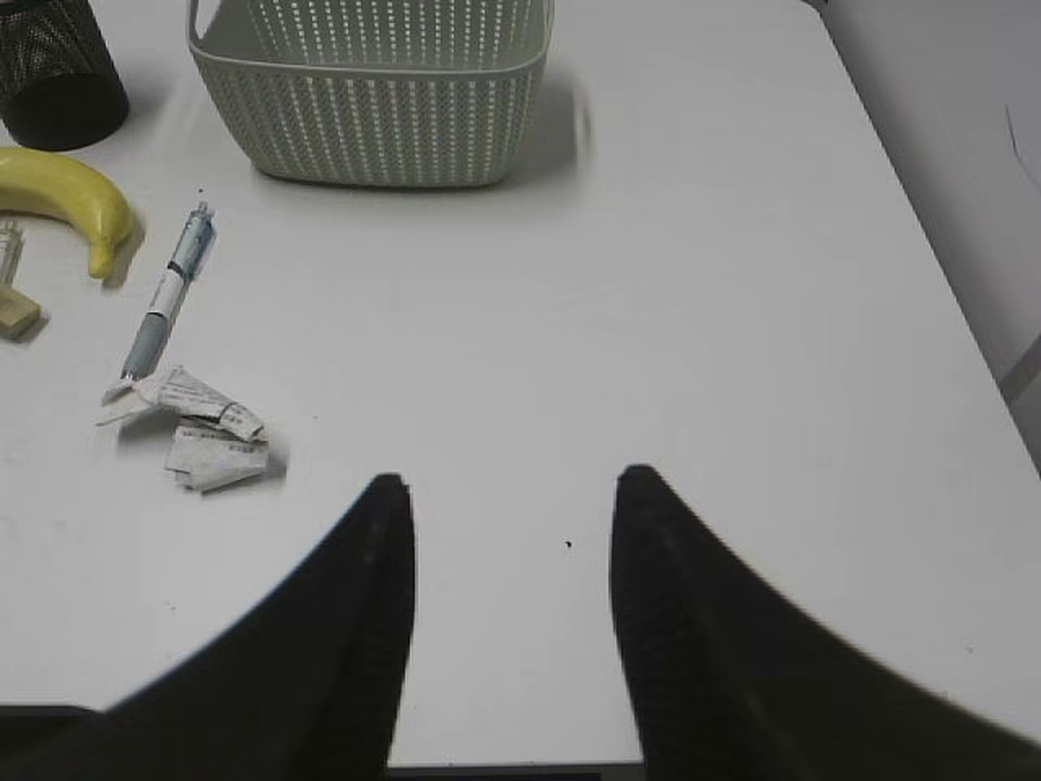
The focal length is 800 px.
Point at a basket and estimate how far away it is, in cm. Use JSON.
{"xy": [376, 83], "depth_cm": 43.1}
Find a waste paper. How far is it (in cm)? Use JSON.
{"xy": [192, 431], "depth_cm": 37.2}
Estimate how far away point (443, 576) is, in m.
0.35
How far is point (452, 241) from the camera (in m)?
0.48
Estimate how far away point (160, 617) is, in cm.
33.4
